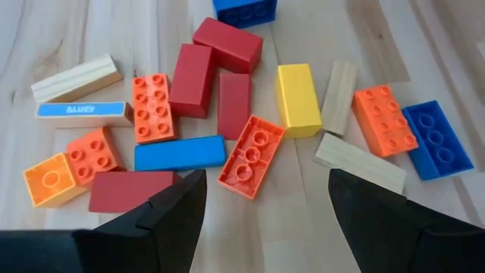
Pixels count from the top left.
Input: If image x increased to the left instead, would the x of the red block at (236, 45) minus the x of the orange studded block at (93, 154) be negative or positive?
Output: negative
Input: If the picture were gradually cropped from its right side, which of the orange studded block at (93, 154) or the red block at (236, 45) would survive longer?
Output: the orange studded block
